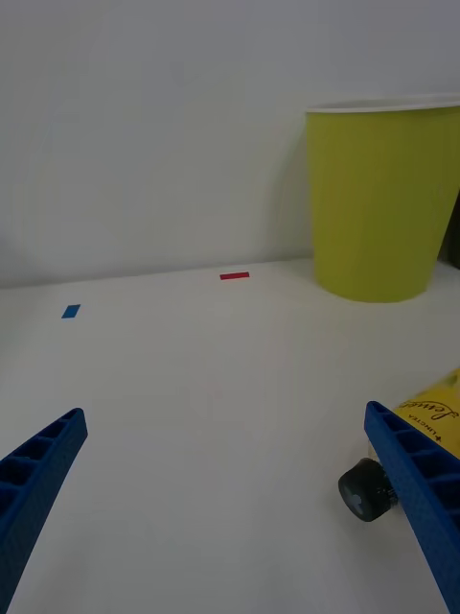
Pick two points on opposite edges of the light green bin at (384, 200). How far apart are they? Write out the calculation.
True size: about 23.7 cm
Edges: (382, 106), (389, 303)
Size in the image = sqrt((389 - 382)^2 + (303 - 106)^2) = 197 px
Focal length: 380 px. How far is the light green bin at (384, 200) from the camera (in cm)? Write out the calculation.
Distance from the camera = focal length * true size / size in the image = 380 * 23.7 / 197 = 45.7 cm
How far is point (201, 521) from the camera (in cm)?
25.3
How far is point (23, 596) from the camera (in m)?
0.220
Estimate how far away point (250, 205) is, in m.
0.589
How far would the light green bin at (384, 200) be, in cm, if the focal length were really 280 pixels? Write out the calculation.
Distance from the camera = focal length * true size / size in the image = 280 * 23.7 / 197 = 33.7 cm
